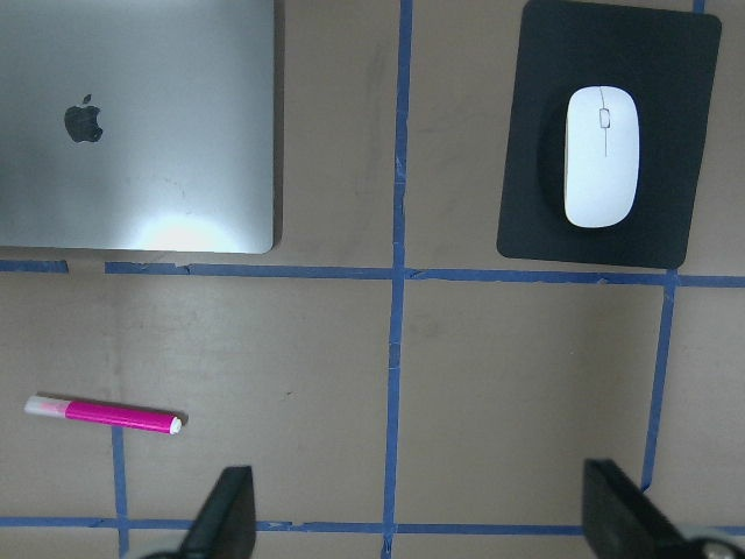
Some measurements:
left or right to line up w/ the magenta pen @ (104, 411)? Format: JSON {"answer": "left"}
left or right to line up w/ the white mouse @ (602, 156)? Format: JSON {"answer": "right"}
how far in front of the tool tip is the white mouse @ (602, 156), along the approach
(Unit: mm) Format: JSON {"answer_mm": 276}
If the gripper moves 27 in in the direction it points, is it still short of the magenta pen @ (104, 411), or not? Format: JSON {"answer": false}
